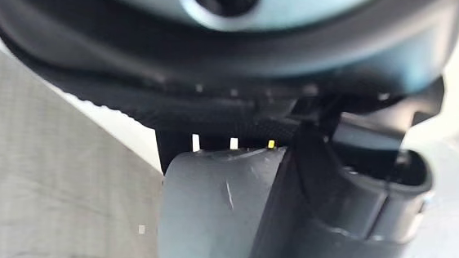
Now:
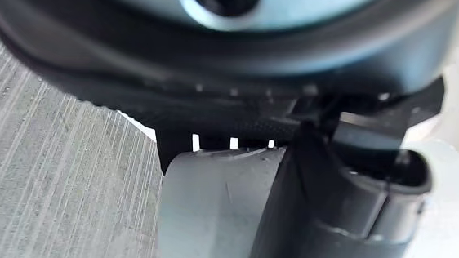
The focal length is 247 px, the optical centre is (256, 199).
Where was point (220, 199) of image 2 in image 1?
moved
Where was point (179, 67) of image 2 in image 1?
on the gripper
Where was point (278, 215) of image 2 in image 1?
on the gripper
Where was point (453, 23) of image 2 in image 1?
on the gripper
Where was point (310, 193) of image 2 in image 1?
on the gripper
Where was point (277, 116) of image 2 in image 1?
on the gripper
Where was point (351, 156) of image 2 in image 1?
on the gripper
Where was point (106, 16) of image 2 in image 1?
on the gripper
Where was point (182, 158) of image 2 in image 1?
on the gripper
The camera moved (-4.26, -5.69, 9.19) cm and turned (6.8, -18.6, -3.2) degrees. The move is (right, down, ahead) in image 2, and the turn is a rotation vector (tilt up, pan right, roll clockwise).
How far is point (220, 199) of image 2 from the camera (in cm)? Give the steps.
Match in image 1: it moved, so can't triangulate
Depth ≈ 9.6 cm
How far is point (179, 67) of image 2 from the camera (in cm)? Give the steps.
Match in image 1: it moves with the camera, so can't triangulate
Depth ≈ 4.8 cm
